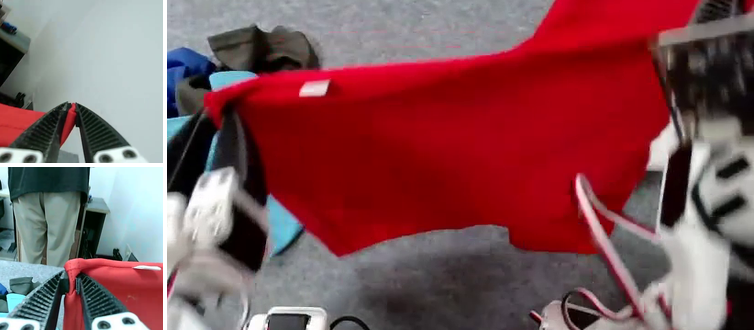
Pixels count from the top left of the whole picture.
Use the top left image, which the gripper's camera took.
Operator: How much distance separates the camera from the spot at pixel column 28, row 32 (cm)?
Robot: 128.7
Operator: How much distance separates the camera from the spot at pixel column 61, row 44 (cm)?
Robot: 110.9
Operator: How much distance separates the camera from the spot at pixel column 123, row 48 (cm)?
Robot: 69.1
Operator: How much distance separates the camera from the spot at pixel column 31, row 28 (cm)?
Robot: 127.9
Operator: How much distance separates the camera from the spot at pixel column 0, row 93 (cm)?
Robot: 138.2
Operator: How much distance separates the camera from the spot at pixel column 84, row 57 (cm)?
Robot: 89.2
